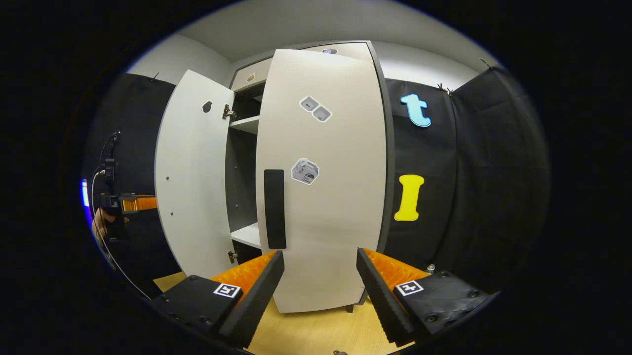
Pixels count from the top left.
Question: Farther one, pixel 338,205 or pixel 433,249? Return JSON.
Answer: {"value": "pixel 433,249"}

Question: Farther one, pixel 192,241 or pixel 238,218? Return JSON.
Answer: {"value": "pixel 238,218"}

Question: Estimate the camera's range to pixel 194,164. Use centimetres. No need to be exact. Return JSON.
Answer: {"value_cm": 37}

Question: How far apart, point to point, are pixel 338,205 and pixel 192,241? Use centimetres. No need to be exact. Return JSON.
Answer: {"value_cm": 45}

